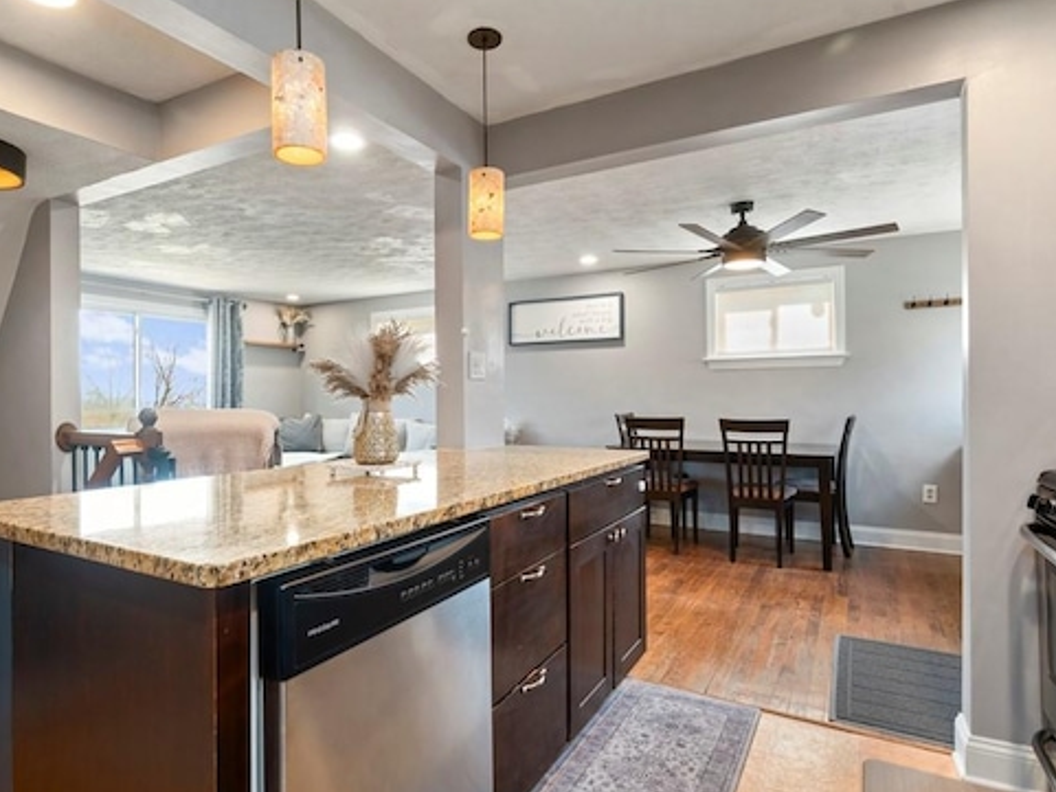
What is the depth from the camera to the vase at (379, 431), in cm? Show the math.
Opposite edges: (376, 398), (376, 465)
True size across the view: about 20.4 cm
Size in pixels = 465 - 398 = 67 px
Focal length: about 610 px
Depth = focal length * true size / size in pixels = 610 * 20.4 / 67 = 185.7 cm
